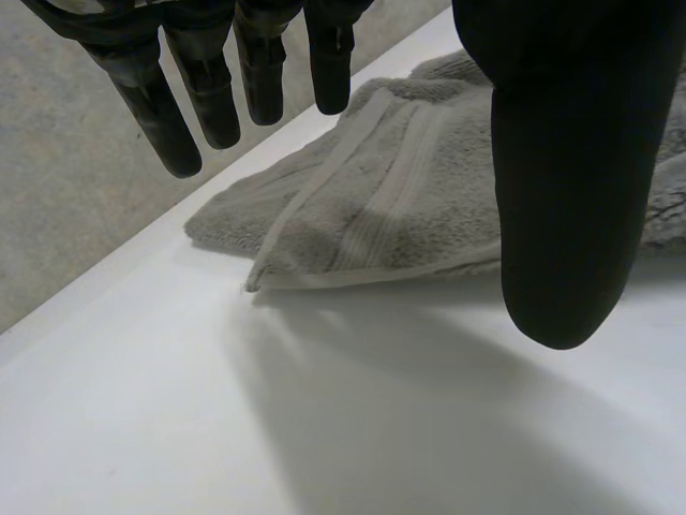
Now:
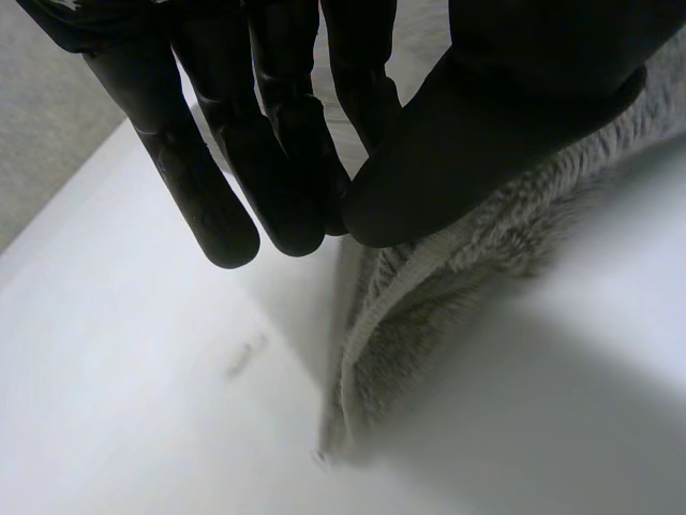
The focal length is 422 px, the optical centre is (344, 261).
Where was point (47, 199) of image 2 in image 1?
[71, 277]
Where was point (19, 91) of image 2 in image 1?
[76, 167]
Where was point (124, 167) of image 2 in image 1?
[158, 259]
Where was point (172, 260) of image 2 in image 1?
[178, 409]
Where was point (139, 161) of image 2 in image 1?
[175, 255]
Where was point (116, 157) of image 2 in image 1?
[153, 245]
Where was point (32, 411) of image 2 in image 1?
out of view
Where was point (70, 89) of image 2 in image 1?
[126, 171]
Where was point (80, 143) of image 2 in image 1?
[122, 224]
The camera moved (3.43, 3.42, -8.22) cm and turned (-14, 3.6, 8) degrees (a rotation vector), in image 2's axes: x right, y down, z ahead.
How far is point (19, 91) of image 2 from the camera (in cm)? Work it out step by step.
Match in image 1: (76, 167)
Lens distortion: small
Without the rotation = (76, 167) rotated by (14, -3.6, -8) degrees = (-7, 90)
Parallax in x = -7 − 19 = -26 px
Pixels from centre = -7 − 344 = -351 px
Depth = (focal length × move right − pixels from centre × move ahead) / parallax = (422 × 3.43 − (-351) × (-8.22)) / (-26) = (1447.46 − 2885.22) / (-26) = -1437.76 / (-26) = 55.3 cm
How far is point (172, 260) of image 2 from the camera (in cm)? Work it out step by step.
Match in image 1: (178, 409)
Lens distortion: small
Without the rotation = (178, 409) rotated by (14, -3.6, -8) degrees = (172, 325)
Parallax in y = 325 − 260 = 65 px
Pixels from centre = 325 − 261 = 64 px
Depth = (focal length × move down − pixels from centre × move ahead) / parallax = (422 × 3.42 − 64 × (-8.22)) / 65 = (1443.24 − (-526.08)) / 65 = 1969.32 / 65 = 30.3 cm
